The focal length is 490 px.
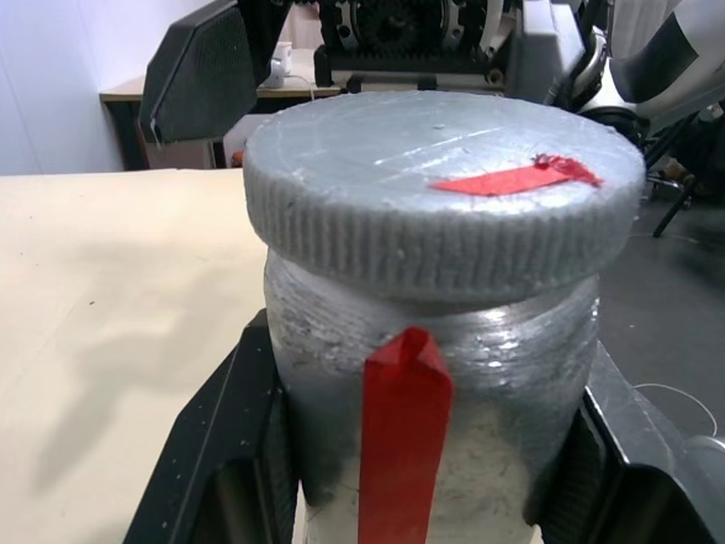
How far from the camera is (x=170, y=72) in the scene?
0.329 feet

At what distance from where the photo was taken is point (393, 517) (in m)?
0.064

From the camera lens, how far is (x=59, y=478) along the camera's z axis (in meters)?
0.258

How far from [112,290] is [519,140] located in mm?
431

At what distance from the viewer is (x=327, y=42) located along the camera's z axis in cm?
15.3

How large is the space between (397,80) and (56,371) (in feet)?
1.024

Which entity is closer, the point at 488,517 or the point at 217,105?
the point at 488,517

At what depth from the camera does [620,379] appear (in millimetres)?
67

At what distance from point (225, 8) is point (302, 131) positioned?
0.072m

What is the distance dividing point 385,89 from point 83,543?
24.5cm

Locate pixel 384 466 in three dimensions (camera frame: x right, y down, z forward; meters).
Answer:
(0.003, 0.024, 0.060)

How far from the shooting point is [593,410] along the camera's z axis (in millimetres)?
63

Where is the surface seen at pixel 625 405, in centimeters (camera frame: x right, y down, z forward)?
(3.5, 1.8, 6.3)

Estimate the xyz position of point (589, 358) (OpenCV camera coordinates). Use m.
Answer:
(0.030, 0.011, 0.062)

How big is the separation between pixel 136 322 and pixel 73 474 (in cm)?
14.1

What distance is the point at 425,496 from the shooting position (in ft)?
0.202

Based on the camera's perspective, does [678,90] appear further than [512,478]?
Yes

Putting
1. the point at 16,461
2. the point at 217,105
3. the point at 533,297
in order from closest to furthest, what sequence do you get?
the point at 533,297
the point at 217,105
the point at 16,461

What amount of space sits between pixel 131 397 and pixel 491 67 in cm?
28.6

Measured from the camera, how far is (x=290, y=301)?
6.0 cm

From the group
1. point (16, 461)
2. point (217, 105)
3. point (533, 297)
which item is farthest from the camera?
point (16, 461)

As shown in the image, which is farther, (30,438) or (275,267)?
(30,438)

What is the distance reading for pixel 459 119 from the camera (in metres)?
0.071
